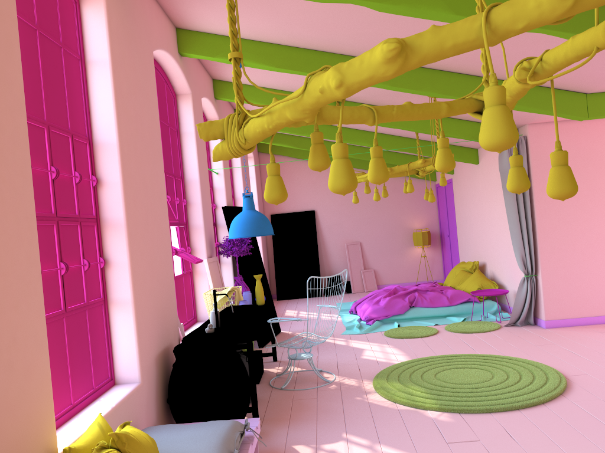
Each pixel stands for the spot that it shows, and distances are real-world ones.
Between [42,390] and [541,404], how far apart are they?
4.00 metres

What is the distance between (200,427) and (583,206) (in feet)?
20.9

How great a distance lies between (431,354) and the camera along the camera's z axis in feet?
21.7

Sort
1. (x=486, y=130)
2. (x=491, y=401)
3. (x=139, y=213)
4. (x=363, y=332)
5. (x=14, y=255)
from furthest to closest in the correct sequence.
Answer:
(x=363, y=332), (x=491, y=401), (x=139, y=213), (x=14, y=255), (x=486, y=130)

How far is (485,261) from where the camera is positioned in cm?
993

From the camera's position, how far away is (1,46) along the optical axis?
8.06 ft

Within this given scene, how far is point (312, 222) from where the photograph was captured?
13503 mm

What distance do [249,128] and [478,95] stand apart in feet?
3.91

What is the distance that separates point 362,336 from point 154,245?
4.49 meters

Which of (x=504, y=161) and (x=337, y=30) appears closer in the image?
(x=337, y=30)

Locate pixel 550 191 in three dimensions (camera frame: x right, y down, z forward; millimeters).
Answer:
(875, -145, 1845)

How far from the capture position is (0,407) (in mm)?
2209

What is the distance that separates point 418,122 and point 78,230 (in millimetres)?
5631

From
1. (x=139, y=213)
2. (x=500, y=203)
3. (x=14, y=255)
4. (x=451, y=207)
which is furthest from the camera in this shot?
(x=451, y=207)

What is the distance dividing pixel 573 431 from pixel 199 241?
438 centimetres

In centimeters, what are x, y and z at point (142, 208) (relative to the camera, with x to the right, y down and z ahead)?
(-129, -19, 423)

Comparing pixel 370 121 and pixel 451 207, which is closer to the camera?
pixel 370 121

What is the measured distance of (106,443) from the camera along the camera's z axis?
8.59ft

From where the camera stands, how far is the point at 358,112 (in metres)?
2.39

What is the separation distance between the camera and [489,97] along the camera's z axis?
139cm

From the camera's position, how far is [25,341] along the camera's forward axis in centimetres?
243

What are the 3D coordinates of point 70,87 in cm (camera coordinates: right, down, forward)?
(-161, -100, 362)

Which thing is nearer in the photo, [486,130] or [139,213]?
[486,130]
